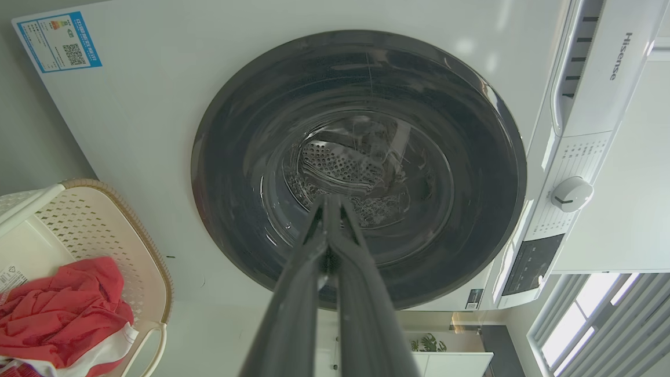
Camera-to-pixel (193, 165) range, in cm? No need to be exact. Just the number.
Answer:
43
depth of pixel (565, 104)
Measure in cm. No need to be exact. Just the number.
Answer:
35
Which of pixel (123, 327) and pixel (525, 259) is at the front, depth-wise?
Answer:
pixel (123, 327)
